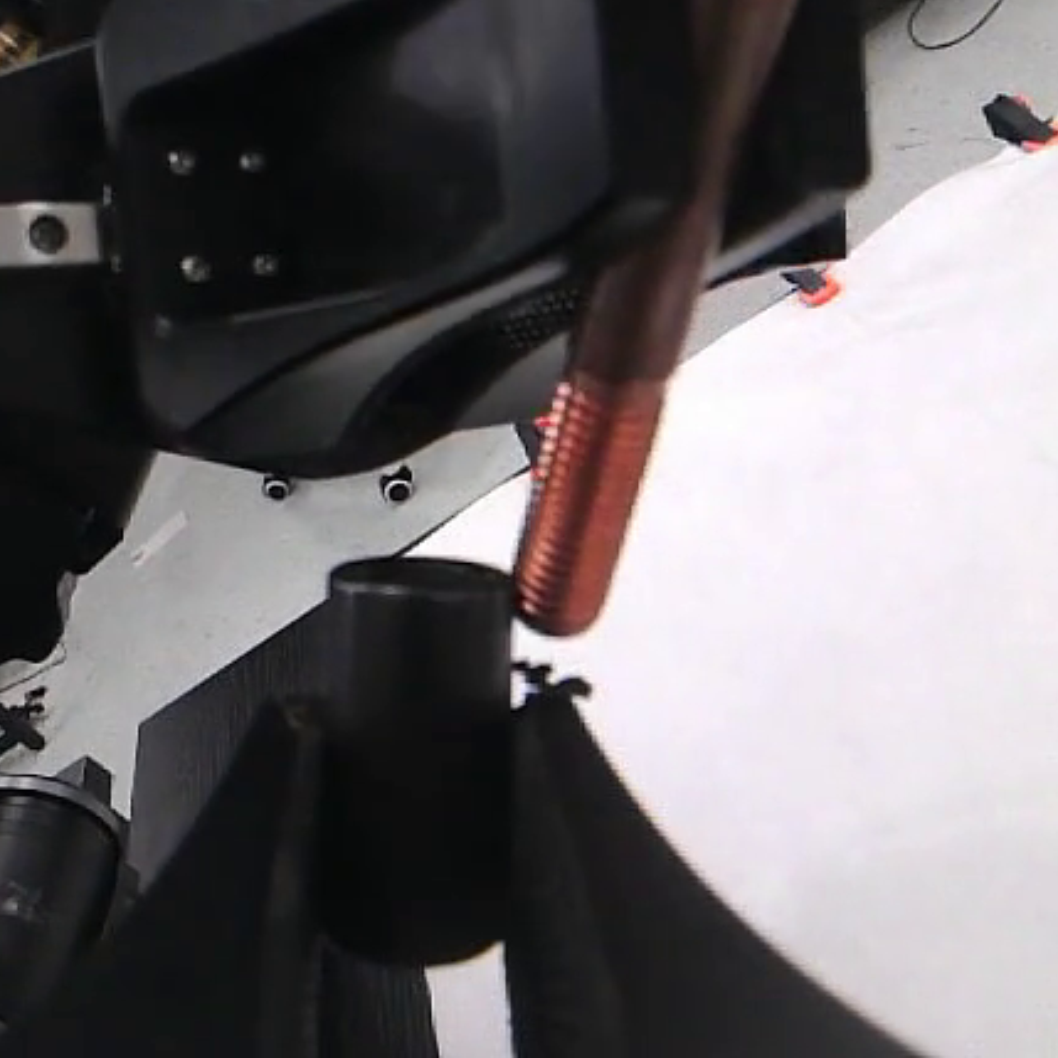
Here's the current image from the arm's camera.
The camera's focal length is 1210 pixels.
[request] The length of the black sleeve near x=413, y=790 is what?
(A) 1.6 cm
(B) 3.4 cm
[reply] B
[request] Tell me how far into the scene the black sleeve near x=413, y=790 sits, measured from the camera.
(A) 10.3 cm
(B) 36.9 cm
(C) 19.5 cm
[reply] A
[request] Planning a pinch grasp: is the black sleeve near x=413, y=790 narrower than the 3 cm finger gap?
(A) No
(B) Yes
[reply] B
